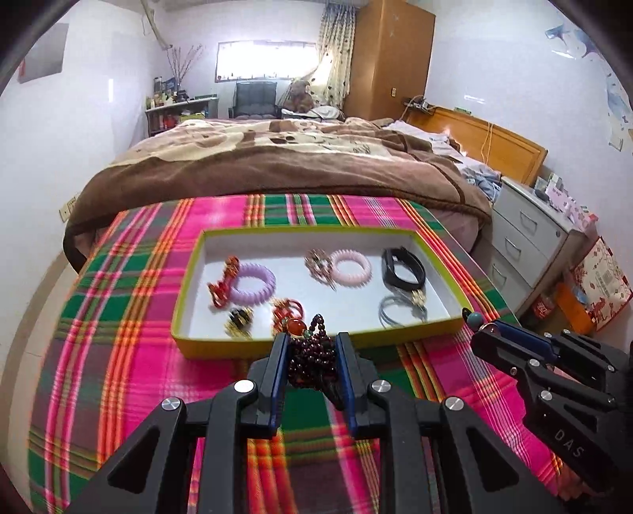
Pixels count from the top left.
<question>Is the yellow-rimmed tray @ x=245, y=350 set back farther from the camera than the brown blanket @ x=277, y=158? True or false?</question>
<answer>False.</answer>
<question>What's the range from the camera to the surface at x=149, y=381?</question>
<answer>Close to 156 mm.</answer>
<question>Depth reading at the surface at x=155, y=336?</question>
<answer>Depth: 188 mm.</answer>
